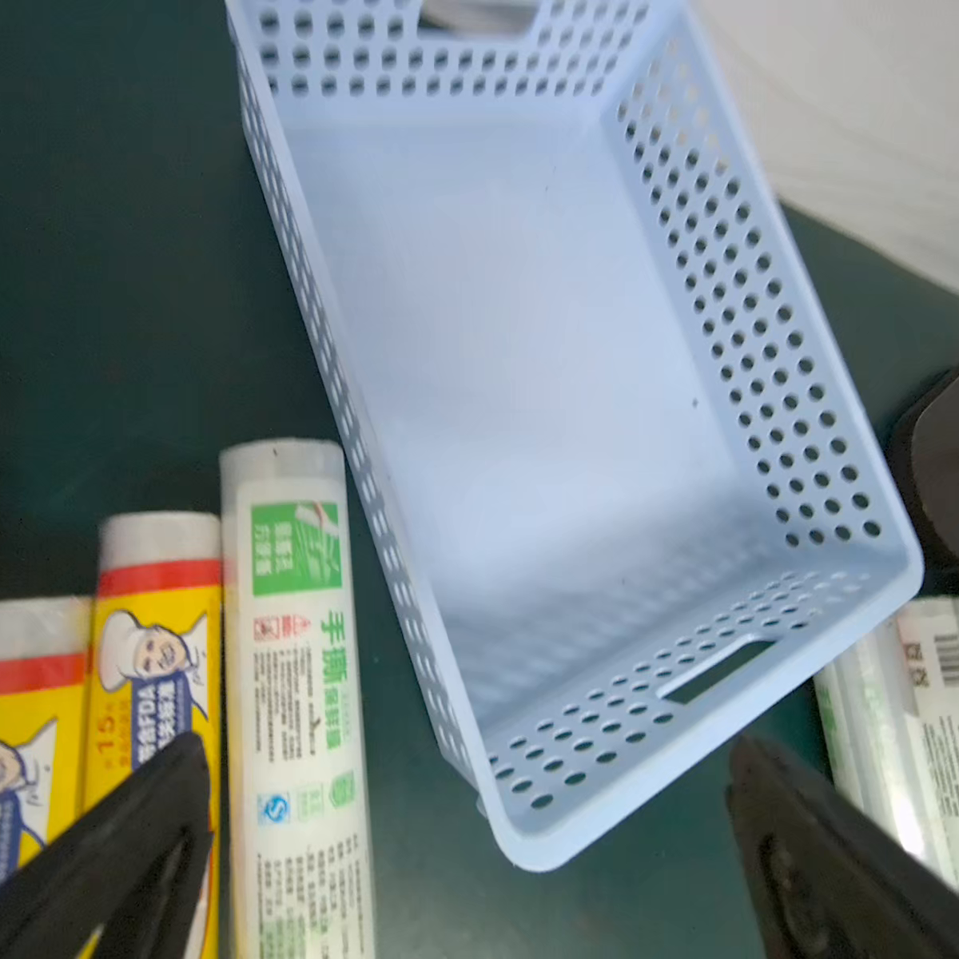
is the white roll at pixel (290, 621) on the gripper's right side no
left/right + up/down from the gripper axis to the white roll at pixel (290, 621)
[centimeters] left by 6.7cm, down by 4.5cm
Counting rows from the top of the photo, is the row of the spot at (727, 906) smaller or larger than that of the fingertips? larger
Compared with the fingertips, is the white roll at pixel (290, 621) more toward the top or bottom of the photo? top
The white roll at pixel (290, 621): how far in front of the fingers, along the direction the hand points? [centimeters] 8.5cm
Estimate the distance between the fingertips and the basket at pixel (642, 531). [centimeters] 22.5cm
